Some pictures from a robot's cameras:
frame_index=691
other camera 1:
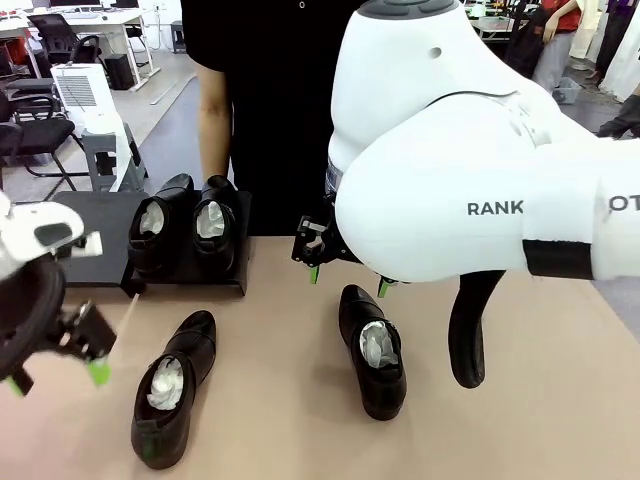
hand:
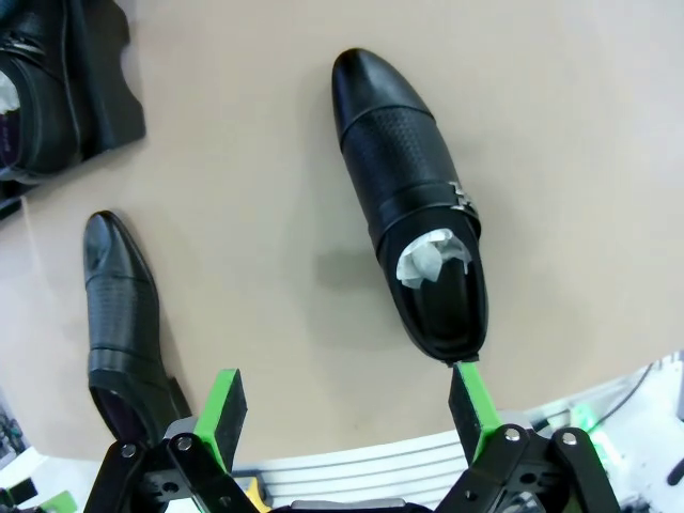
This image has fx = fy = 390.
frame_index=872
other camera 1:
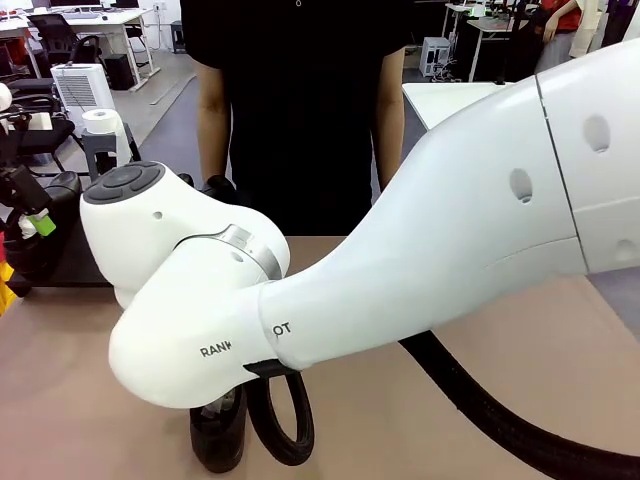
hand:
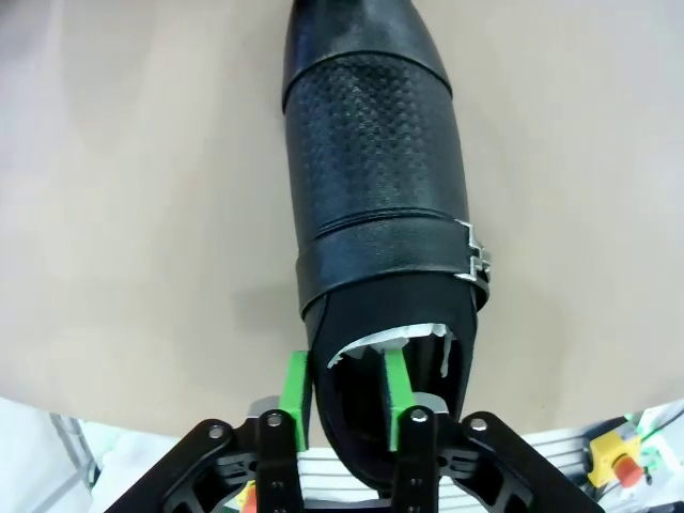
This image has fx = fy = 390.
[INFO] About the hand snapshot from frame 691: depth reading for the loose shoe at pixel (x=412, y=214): 0.265 metres
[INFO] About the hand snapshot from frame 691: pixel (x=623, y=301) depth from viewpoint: 0.341 metres
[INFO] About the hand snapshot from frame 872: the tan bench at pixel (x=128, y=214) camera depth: 0.216 metres
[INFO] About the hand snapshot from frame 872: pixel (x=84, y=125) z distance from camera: 0.198 metres
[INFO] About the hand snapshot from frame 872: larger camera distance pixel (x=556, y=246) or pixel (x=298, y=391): pixel (x=556, y=246)
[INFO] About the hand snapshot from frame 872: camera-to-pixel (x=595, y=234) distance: 0.221 metres
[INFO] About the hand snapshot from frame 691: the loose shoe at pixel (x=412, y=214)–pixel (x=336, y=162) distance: 0.113 metres
